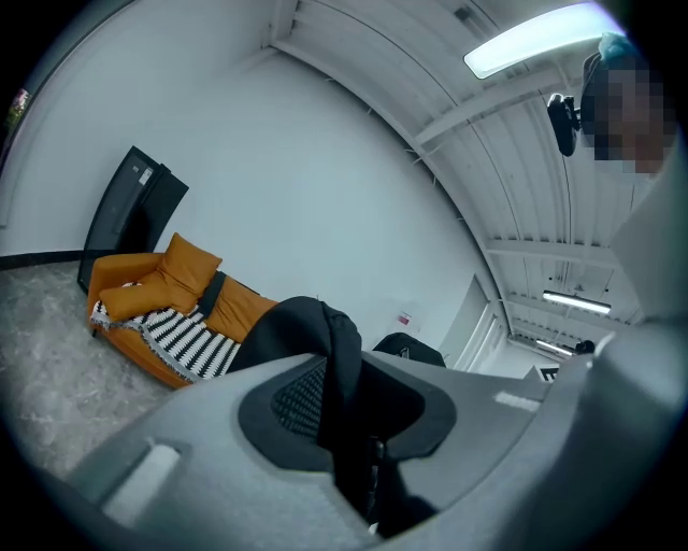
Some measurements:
* **the spot at (198, 227) observed depth:** 3.2 feet
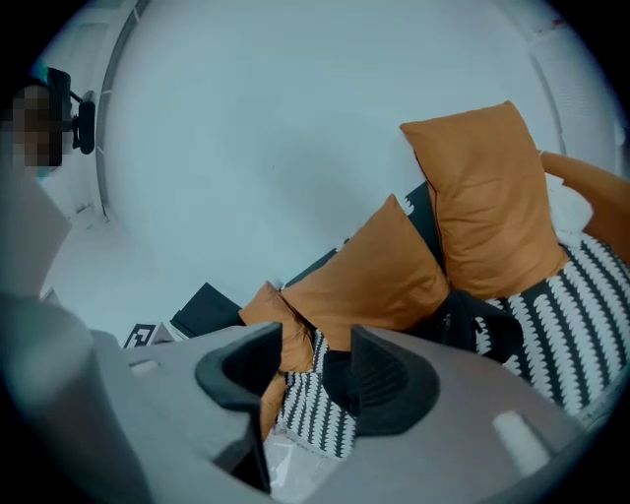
* **the spot at (190, 202) observed depth:** 2.0 feet
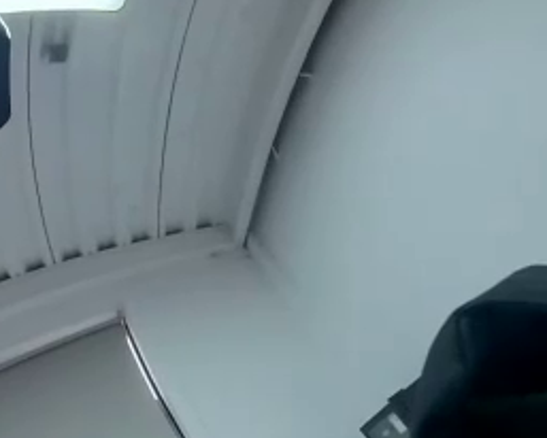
* **the spot at (313, 13) observed depth:** 5.7 feet
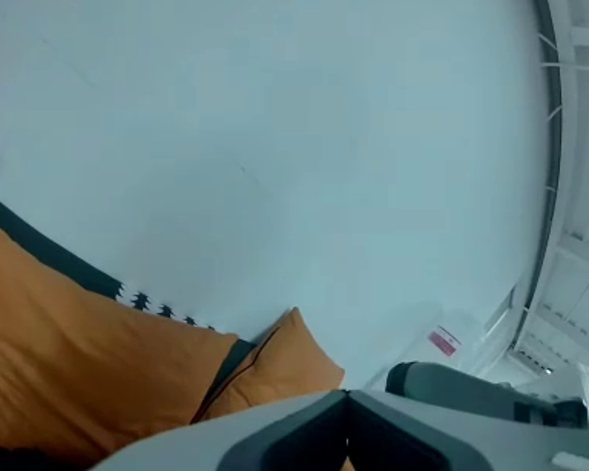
* **the spot at (223, 407) observed depth:** 1.7 feet
